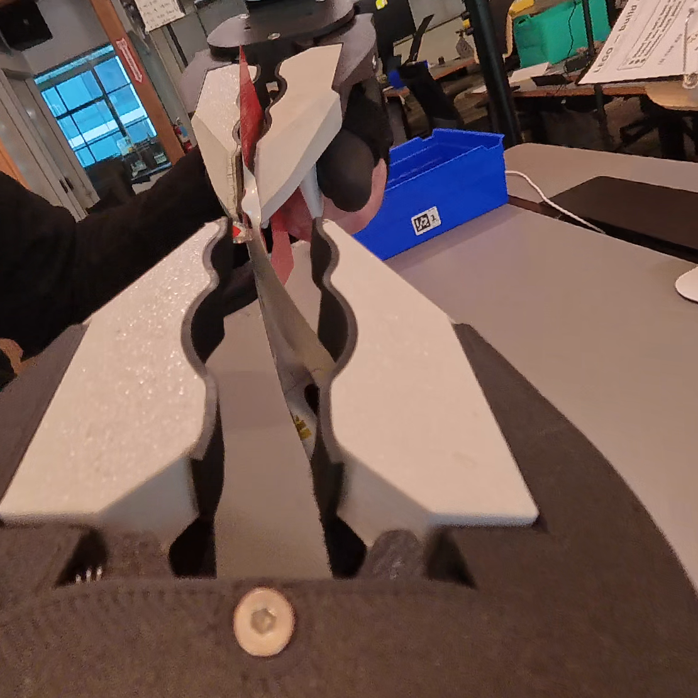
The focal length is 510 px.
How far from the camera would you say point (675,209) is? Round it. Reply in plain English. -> It's roughly 62 centimeters from the lens.
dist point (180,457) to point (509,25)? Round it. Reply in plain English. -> It comes to 357 centimeters.
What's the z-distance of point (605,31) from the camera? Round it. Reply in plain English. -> I'd estimate 304 centimeters.
